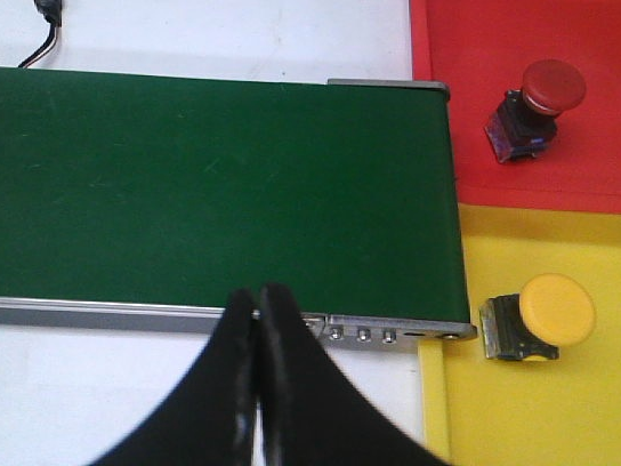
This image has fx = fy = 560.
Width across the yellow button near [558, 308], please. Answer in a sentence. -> A gripper closing on the yellow button near [558, 308] needs an opening of about 1.4 in.
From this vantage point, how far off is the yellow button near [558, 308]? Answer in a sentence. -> The distance between the camera and the yellow button near [558, 308] comes out to 11.6 in.
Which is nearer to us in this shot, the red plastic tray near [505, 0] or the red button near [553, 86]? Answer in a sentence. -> Of the two, the red plastic tray near [505, 0] and the red button near [553, 86], the one nearest the camera is the red button.
